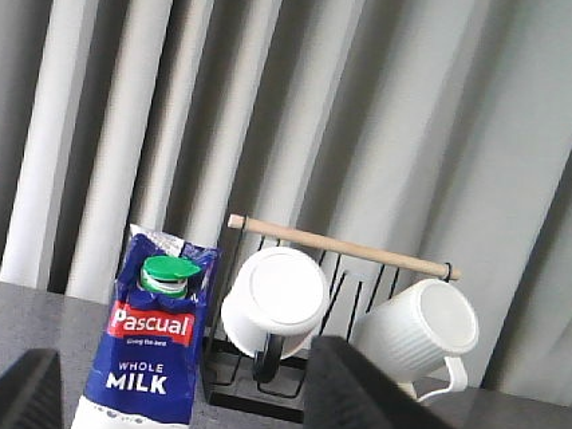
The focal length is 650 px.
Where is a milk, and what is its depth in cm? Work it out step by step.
Pixel: (135, 413)
Endpoints: (86, 384), (192, 413)
Size in the image = √((192 − 86)² + (413 − 384)²) = 110 px
Actual size ≈ 6.6 cm
Distance = focal length × actual size / size in the image = 650 × 6.6 / 110 = 39.0 cm
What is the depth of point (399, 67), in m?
0.78
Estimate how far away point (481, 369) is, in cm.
87.6
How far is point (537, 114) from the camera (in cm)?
80.2
